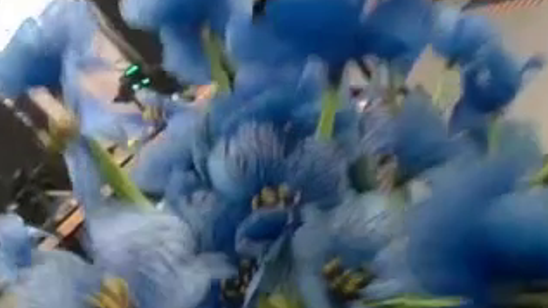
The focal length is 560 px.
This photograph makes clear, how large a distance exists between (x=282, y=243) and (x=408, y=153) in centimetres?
2.6

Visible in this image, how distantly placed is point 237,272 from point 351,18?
0.048 metres

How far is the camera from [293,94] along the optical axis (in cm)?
9.5

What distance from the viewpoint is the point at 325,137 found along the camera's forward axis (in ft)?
0.309

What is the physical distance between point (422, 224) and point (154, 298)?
0.045 meters

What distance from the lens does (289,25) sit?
0.101 m

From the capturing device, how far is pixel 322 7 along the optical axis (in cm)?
10.1

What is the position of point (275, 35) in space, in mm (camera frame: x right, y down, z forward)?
(0, -20, 101)

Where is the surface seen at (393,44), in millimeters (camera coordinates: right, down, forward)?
(20, -19, 102)

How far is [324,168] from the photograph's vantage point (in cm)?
9.4

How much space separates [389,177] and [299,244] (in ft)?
0.061

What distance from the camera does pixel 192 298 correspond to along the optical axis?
0.303 ft

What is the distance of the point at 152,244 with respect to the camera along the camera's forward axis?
0.092 metres

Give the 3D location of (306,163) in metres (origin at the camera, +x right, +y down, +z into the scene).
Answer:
(0.005, 0.002, 0.093)

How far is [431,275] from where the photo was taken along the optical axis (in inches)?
3.38

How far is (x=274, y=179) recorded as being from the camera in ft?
0.304
